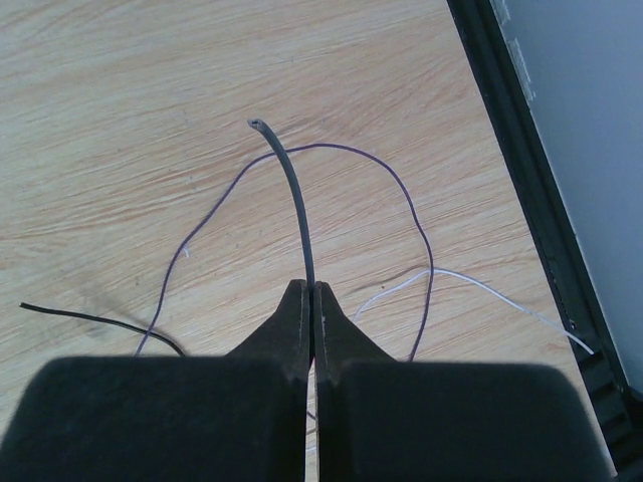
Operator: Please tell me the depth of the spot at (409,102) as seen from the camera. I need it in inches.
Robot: 10.9 inches
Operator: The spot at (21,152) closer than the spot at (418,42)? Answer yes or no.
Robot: yes
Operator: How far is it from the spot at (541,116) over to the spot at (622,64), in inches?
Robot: 3.1 inches
